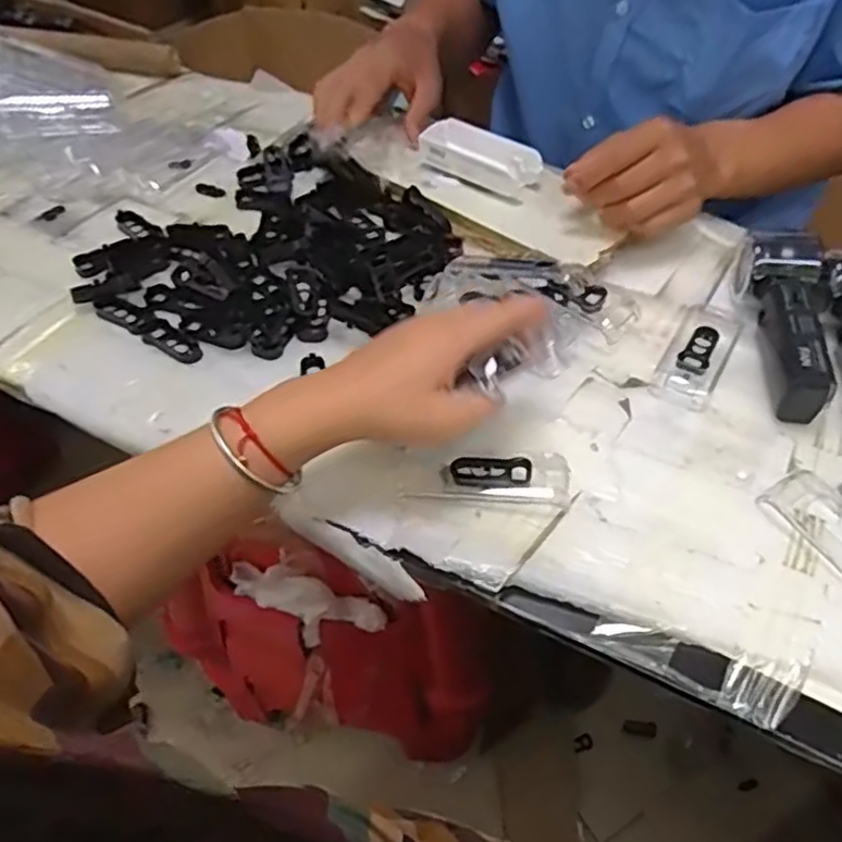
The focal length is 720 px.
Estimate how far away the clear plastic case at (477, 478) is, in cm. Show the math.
Endpoints: (408, 486), (571, 497)
Real size ≈ 10.4 cm
Apparent size = √((571 − 408)² + (497 − 486)²) = 163 px
Depth = focal length × real size ÷ apparent size = 720 × 10.4 ÷ 163 = 45.9 cm
